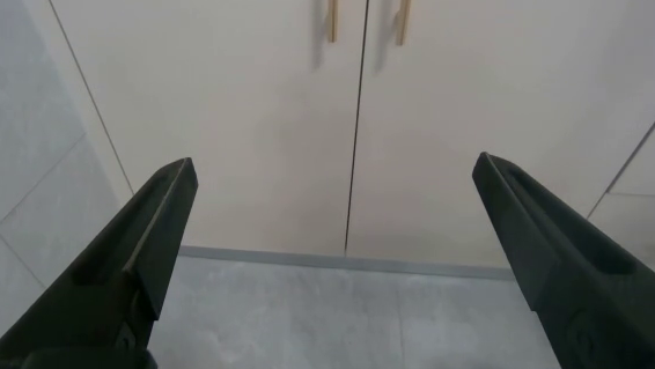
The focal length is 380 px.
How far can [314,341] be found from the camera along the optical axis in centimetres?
73.4

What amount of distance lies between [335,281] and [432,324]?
0.215 metres

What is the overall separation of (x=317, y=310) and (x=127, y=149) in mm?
475

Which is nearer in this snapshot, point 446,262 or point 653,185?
point 653,185

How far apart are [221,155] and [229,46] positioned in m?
0.181

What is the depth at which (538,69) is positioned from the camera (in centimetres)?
46.8

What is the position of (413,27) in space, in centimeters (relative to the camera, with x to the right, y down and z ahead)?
(9.8, -18.2, 44.1)

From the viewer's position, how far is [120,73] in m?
0.502

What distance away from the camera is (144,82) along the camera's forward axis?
1.671 feet

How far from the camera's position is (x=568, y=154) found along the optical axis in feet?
1.803

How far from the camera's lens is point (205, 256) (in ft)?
2.780

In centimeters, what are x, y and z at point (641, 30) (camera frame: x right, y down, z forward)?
(34.5, -16.9, 43.1)

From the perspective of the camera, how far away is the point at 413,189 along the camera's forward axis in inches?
24.24

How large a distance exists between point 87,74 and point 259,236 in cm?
38.8

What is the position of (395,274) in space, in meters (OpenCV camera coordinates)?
(0.148, 0.200, 0.848)

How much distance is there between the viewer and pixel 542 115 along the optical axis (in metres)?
0.511

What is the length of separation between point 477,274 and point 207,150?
2.080 ft

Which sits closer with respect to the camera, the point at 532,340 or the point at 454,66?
the point at 454,66

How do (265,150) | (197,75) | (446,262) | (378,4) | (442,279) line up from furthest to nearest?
(442,279)
(446,262)
(265,150)
(197,75)
(378,4)

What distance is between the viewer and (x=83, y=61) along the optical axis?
49.3 centimetres

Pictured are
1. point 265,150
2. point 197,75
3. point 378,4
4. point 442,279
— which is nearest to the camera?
point 378,4

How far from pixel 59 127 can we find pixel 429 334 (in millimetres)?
739

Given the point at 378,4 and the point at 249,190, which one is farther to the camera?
the point at 249,190
